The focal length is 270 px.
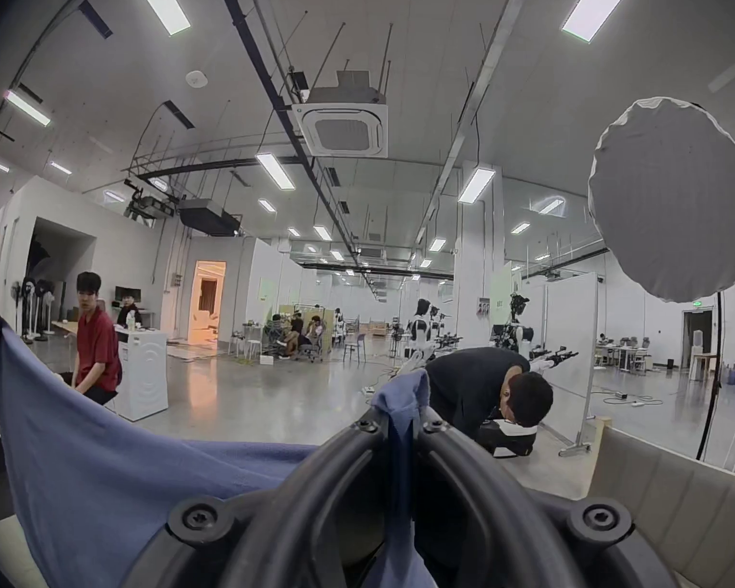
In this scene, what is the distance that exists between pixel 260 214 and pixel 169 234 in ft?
10.324

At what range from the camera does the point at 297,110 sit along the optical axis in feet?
8.237

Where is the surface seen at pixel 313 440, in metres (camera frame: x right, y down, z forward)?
(-0.571, 1.443, 2.450)

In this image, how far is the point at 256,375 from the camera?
478.1 centimetres

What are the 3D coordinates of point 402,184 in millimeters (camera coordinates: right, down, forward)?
(955, -3156, 7430)

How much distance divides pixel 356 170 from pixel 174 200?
5.024 metres

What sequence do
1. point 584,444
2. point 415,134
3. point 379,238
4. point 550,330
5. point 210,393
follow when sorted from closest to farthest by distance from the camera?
point 584,444
point 550,330
point 210,393
point 415,134
point 379,238

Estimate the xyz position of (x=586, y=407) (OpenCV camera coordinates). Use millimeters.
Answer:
(2063, 1103, 1882)

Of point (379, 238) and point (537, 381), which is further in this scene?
point (379, 238)

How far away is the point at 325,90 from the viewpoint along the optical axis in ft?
8.180

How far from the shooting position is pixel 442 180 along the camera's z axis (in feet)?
17.735

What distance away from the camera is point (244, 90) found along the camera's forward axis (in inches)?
163.29

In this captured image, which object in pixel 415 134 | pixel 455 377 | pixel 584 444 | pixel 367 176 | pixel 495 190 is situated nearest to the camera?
pixel 455 377

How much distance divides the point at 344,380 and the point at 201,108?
6.697m

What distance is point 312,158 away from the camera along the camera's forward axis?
14.618 ft

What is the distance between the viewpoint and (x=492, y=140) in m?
5.008

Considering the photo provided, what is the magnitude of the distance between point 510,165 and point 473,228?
2.014m

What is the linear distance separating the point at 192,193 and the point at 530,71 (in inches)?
334.97

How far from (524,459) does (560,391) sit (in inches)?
36.82

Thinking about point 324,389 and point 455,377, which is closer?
point 455,377

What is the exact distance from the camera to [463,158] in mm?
5930

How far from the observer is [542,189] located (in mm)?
6408

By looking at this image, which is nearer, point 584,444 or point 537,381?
point 537,381
